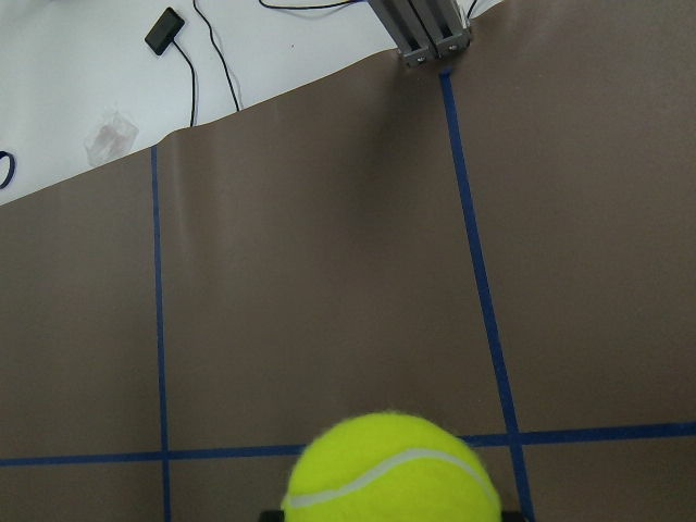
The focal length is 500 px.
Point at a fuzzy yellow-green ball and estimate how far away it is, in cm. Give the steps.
Pixel: (381, 467)
Opposite edges: (295, 467), (483, 467)
Size in pixels = 483 - 295 = 188 px
Real size ≈ 5.7 cm
Distance from the camera = focal length * real size / size in pixels = 500 * 5.7 / 188 = 15.2 cm
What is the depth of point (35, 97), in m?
1.008
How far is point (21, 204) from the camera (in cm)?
79.1
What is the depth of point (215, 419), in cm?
56.4
